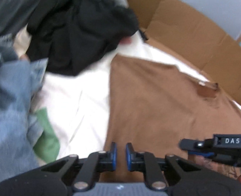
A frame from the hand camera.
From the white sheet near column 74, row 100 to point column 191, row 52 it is 50.4 cm.
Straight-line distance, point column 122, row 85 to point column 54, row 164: 16.5 cm.
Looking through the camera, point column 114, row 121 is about 17.1 cm away.
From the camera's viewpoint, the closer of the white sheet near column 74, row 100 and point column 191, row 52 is the white sheet near column 74, row 100.
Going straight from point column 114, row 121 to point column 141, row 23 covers 49.0 cm.
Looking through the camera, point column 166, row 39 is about 49.3 cm away.
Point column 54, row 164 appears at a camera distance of 7.1 cm.
